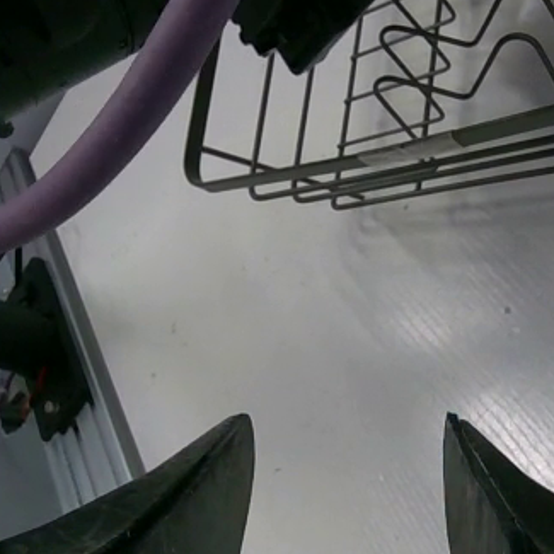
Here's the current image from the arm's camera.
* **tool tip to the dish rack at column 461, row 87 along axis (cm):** 28.3
